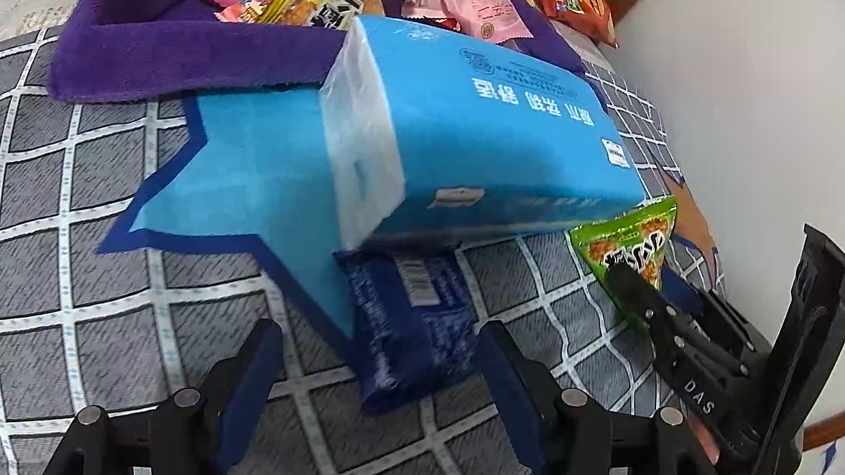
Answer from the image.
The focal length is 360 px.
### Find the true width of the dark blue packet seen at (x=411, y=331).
0.046 m

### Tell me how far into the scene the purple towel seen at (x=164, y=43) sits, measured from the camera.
0.115 m

